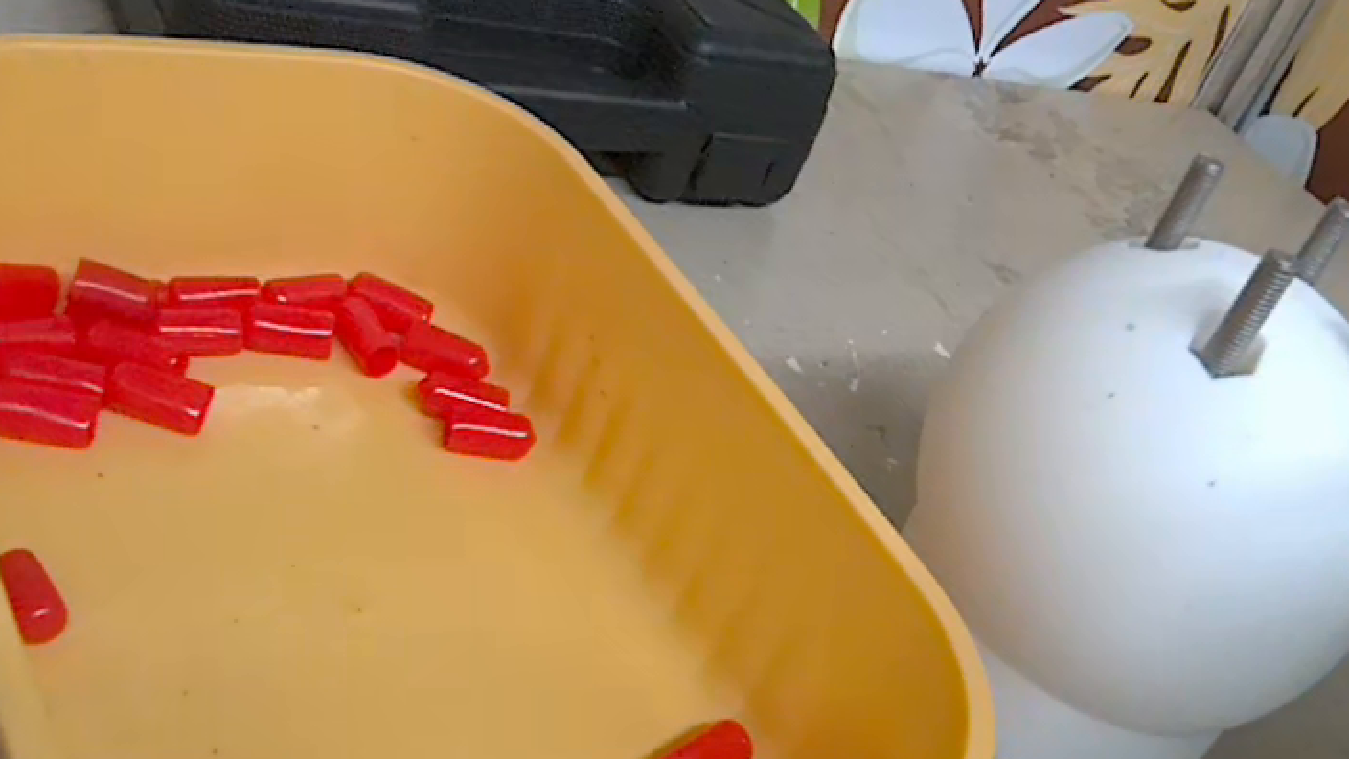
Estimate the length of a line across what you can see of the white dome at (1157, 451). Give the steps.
True size ~ 10.9 cm
Edges: (1030, 276), (1323, 677)
Size in the image = sqrt((1323 - 1030)**2 + (677 - 276)**2) = 497 px
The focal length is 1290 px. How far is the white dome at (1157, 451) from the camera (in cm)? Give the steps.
Distance from the camera = focal length * true size / size in the image = 1290 * 10.9 / 497 = 28.3 cm
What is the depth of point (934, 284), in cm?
51.4
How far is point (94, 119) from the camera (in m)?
0.298
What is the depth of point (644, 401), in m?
0.316
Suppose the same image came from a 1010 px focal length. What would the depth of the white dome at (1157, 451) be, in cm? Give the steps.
Distance from the camera = focal length * true size / size in the image = 1010 * 10.9 / 497 = 22.2 cm
